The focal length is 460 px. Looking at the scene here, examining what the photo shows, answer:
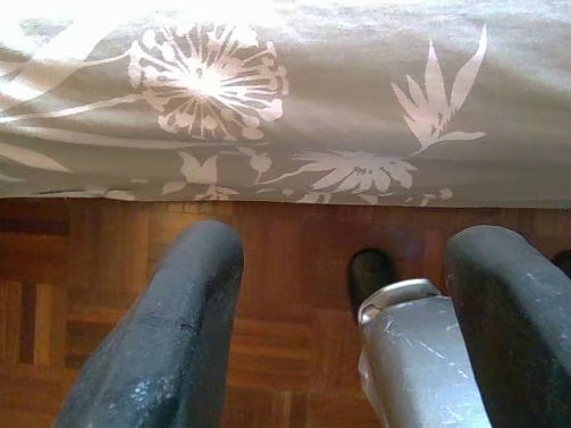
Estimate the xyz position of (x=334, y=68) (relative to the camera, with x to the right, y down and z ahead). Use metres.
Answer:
(0.026, -0.079, 0.246)

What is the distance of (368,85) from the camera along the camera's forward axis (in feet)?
0.814

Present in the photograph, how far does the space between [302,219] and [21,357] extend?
51.3 cm

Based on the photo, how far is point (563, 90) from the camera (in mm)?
230

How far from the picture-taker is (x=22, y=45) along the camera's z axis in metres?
0.269

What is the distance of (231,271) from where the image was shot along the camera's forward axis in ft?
0.293

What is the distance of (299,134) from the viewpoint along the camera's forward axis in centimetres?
27.8

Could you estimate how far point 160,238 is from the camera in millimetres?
712

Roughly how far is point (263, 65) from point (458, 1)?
106 mm

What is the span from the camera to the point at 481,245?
0.283ft

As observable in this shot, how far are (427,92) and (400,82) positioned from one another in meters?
0.016

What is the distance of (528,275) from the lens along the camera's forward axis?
72 millimetres

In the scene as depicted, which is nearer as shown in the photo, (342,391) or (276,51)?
(276,51)

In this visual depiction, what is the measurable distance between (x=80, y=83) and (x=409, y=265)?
51.6 cm

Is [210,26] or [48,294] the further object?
[48,294]

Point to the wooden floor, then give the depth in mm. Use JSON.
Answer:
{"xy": [287, 322], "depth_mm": 693}

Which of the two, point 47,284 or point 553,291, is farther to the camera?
point 47,284

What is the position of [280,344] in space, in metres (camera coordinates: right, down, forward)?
(-0.008, 0.200, 0.695)
